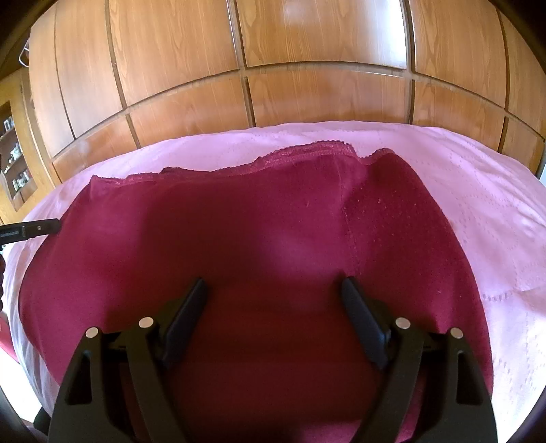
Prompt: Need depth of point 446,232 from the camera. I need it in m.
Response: Roughly 0.106 m.

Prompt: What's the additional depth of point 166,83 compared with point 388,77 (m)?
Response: Approximately 0.077 m.

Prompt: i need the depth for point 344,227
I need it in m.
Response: It's 0.140 m away.

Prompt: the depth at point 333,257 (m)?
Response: I'd say 0.127 m.

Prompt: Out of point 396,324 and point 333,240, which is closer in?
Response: It looks like point 396,324 is nearer.

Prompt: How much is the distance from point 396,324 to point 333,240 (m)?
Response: It comes to 0.073 m.

